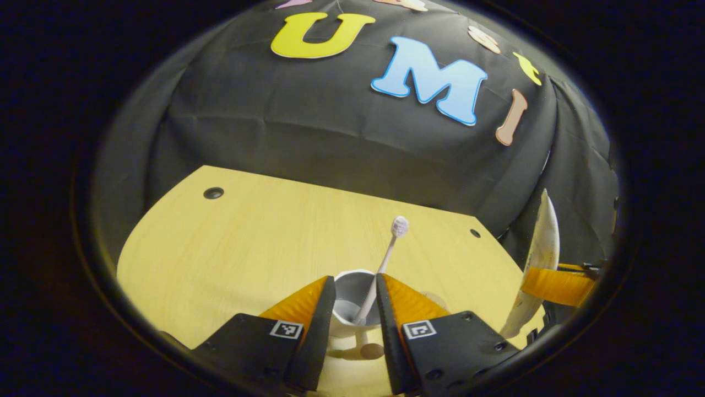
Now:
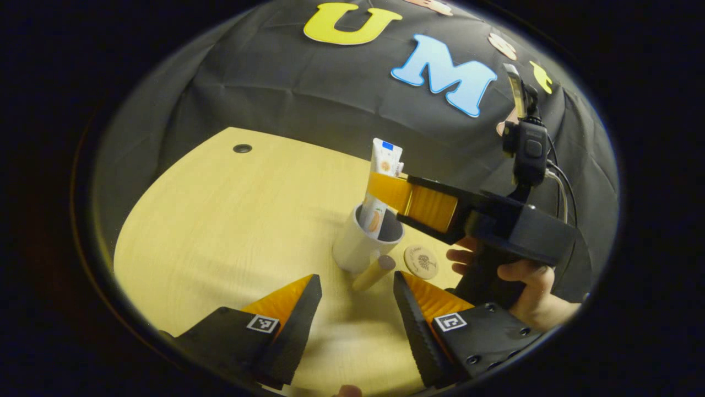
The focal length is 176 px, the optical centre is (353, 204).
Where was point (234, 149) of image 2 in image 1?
[206, 194]
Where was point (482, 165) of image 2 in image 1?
[486, 178]
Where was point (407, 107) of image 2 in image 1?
[394, 125]
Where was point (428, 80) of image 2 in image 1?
[414, 88]
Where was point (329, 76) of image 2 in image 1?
[301, 98]
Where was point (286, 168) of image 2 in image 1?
[258, 214]
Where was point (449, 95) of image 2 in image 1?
[440, 103]
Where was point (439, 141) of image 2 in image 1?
[436, 160]
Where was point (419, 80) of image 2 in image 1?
[405, 90]
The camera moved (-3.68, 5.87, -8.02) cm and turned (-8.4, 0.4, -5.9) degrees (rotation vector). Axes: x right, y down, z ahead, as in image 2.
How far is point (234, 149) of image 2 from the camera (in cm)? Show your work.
Same point in image 1: (206, 194)
Lens distortion: too large to triangulate
Depth ≈ 40.6 cm
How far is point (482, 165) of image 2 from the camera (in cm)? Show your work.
Same point in image 1: (486, 178)
Lens distortion: too large to triangulate
Depth ≈ 66.8 cm
